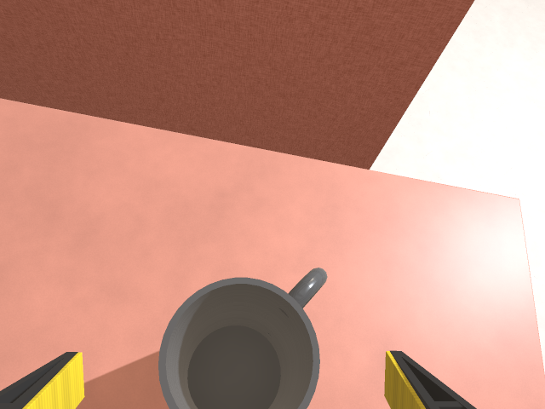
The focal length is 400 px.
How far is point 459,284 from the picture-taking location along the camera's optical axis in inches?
12.44

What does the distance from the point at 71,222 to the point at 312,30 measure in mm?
494

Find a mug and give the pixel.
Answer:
(242, 347)

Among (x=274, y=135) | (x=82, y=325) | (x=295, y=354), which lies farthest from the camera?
(x=274, y=135)

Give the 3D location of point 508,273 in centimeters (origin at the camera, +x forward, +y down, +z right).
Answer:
(32.5, 5.6, 19.2)

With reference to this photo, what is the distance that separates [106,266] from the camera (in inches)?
11.50

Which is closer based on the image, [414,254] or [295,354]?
[295,354]

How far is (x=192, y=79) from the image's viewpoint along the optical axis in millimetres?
781

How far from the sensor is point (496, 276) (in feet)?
1.058

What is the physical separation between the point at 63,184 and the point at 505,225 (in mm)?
369

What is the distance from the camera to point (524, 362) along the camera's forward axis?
294 mm

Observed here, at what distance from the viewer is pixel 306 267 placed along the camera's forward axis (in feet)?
1.011

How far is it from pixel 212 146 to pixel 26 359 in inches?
8.08

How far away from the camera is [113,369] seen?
26.3 cm

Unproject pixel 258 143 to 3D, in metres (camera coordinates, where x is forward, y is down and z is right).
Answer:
(0.934, -0.142, -0.033)

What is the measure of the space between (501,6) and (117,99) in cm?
175.6

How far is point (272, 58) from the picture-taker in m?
0.702
